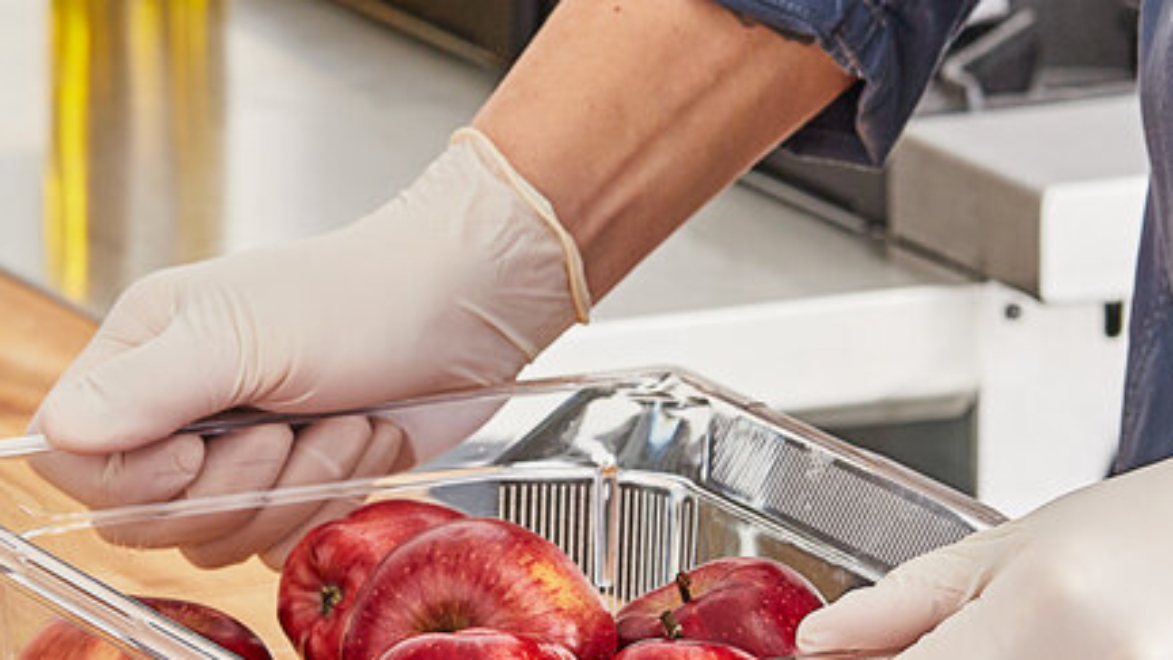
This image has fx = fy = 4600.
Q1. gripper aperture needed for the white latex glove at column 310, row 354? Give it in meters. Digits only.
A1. 0.08

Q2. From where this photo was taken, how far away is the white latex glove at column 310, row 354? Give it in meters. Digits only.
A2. 1.54

